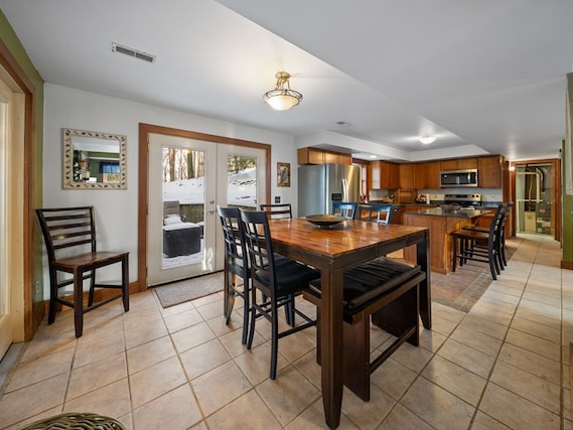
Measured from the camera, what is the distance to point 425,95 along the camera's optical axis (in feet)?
7.42

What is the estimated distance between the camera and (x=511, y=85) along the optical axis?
6.74ft

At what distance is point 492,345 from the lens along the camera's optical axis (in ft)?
5.77

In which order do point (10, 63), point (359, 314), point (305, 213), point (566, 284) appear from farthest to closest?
1. point (305, 213)
2. point (566, 284)
3. point (10, 63)
4. point (359, 314)

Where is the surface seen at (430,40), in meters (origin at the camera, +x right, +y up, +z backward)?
(0.86, 1.04, -1.47)

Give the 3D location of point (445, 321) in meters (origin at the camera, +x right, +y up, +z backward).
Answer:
(1.37, -0.92, -2.11)

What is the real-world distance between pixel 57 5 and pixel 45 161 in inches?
60.2

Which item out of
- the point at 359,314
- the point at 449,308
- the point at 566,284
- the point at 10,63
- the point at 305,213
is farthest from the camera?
the point at 305,213

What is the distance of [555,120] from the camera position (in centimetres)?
294

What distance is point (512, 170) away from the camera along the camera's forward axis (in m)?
5.90

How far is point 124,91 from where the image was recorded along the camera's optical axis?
8.42 feet

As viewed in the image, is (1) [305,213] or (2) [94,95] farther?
(1) [305,213]

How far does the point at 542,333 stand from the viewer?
1.90 meters

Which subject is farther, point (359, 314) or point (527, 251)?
point (527, 251)

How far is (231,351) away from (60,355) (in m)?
1.18

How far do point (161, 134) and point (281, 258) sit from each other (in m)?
2.23

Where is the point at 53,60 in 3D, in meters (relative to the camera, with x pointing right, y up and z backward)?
(-1.86, 1.23, -2.01)

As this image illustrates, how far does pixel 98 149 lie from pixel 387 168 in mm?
5778

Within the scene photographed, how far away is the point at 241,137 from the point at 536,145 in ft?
17.1

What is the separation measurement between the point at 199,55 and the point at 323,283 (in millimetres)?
1898

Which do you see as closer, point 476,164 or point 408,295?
point 408,295

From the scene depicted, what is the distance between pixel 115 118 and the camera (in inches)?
108

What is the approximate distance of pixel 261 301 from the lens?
2.57 metres
